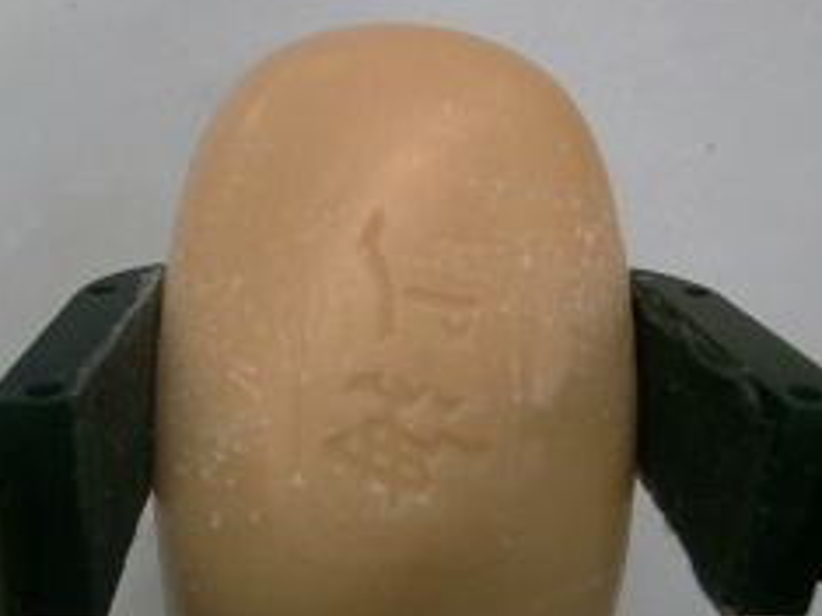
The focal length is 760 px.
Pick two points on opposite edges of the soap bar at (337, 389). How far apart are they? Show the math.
Actual span ≈ 5.8 cm
Edge pixels: (158, 385), (630, 398)
Span in pixels = √((630 - 158)² + (398 - 385)²) = 472 px
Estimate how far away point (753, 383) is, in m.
0.077
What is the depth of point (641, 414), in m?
0.098
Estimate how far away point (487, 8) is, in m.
0.174
